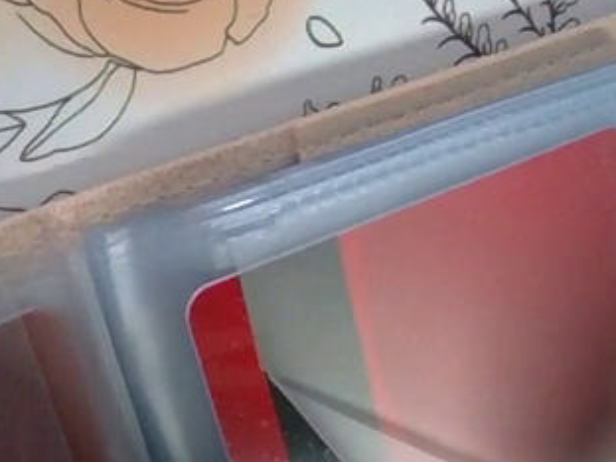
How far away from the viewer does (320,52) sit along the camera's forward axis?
0.094 m

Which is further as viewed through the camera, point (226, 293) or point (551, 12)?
point (551, 12)

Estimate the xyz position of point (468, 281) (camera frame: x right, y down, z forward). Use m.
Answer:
(0.017, 0.006, 0.096)

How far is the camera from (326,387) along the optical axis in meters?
0.090

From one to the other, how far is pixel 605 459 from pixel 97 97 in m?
0.077

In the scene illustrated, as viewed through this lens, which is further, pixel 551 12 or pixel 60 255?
pixel 551 12

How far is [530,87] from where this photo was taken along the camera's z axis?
4.07 inches

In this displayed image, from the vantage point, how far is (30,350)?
7.9 centimetres

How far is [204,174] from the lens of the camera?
8.9cm

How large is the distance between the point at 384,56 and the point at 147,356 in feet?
0.139

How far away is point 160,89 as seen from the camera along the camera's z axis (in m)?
0.086

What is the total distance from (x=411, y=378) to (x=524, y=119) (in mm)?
31

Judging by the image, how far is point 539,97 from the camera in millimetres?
101

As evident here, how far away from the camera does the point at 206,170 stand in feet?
0.292

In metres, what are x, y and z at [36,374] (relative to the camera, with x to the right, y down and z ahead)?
(-0.026, 0.014, 0.080)

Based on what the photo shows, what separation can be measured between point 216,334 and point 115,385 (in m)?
0.011

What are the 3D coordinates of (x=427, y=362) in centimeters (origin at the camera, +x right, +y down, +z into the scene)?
(1.3, 1.5, 9.6)

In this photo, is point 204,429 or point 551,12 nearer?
point 204,429

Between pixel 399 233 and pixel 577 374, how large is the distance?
3.2 cm

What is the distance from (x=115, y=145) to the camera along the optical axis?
85 millimetres
